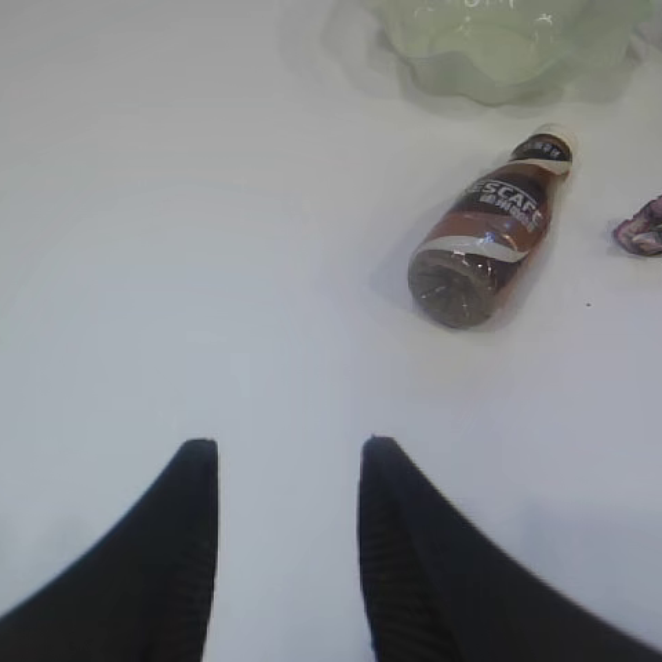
In 3D, how far are the fingertips from the bottle at (472, 258)?
Answer: 27.1 centimeters
